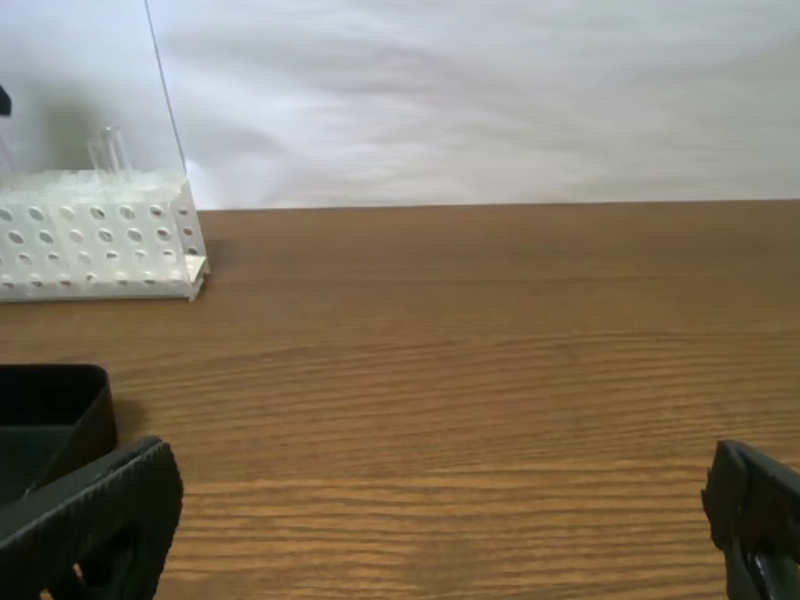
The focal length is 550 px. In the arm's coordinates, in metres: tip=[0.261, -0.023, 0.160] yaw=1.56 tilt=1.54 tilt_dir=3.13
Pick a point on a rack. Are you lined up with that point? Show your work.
Rack: at (69, 234)
Where the gripper would land if it went straight down: below the image
Offset right in the image ≈ -0.297 m
Offset up in the image ≈ 0.317 m
Image right, in the arm's axes = (cos(yaw), sin(yaw)) = (cos(1.56), sin(1.56)) = (0.011, 1.000)
Image up, in the arm's axes = (-sin(yaw), cos(yaw)) = (-1.000, 0.011)
Move = offset right × image right + offset up × image up = -0.297 × (0.011, 1.000) + 0.317 × (-1.000, 0.011) = (-0.320, -0.294) m
Goal = tip + move = (0.261, -0.023) + (-0.320, -0.294) = (-0.059, -0.317) m
Length of the move = √((-0.320)² + (-0.294)²) = 0.435 m
Lined up (within 0.02 m)? 0.435 ≥ 0.02, so no
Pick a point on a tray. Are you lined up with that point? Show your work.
Tray: at (2, 415)
Where the gripper would land if it went straight down: below the image
Offset right in the image ≈ -0.272 m
Offset up in the image ≈ 0.176 m
Image right, in the arm's axes = (cos(yaw), sin(yaw)) = (cos(1.56), sin(1.56)) = (0.011, 1.000)
Image up, in the arm's axes = (-sin(yaw), cos(yaw)) = (-1.000, 0.011)
Move = offset right × image right + offset up × image up = -0.272 × (0.011, 1.000) + 0.176 × (-1.000, 0.011) = (-0.179, -0.270) m
Goal = tip + move = (0.261, -0.023) + (-0.179, -0.270) = (0.082, -0.293) m
Length of the move = √((-0.179)² + (-0.270)²) = 0.324 m
Lined up (within 0.02 m)? 0.324 ≥ 0.02, so no
